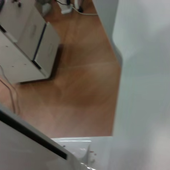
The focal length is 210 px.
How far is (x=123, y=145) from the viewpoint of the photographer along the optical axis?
25.1 cm

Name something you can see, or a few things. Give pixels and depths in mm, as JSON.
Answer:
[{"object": "grey cabinet", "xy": [24, 46], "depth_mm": 1152}]

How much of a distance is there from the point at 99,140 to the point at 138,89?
0.53m

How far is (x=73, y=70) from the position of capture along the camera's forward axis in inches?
50.21

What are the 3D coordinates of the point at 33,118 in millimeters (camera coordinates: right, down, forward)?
(-285, 184, 1206)

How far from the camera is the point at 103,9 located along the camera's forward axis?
0.73 meters

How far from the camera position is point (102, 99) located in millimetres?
1095

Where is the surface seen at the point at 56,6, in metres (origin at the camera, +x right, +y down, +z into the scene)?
(-0.217, -0.609, 1.689)

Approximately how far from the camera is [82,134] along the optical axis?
1.04 metres

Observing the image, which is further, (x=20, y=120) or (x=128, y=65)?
(x=20, y=120)

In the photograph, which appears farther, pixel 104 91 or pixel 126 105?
pixel 104 91

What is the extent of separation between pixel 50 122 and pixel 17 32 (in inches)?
19.41

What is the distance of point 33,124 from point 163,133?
40.43 inches

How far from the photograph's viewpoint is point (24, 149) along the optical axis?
0.47 meters

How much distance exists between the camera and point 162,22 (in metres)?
0.33

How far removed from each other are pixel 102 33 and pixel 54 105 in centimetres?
54.3

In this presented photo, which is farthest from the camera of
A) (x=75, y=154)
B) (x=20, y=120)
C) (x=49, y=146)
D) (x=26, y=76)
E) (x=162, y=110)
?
(x=26, y=76)

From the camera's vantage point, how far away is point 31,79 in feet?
4.31
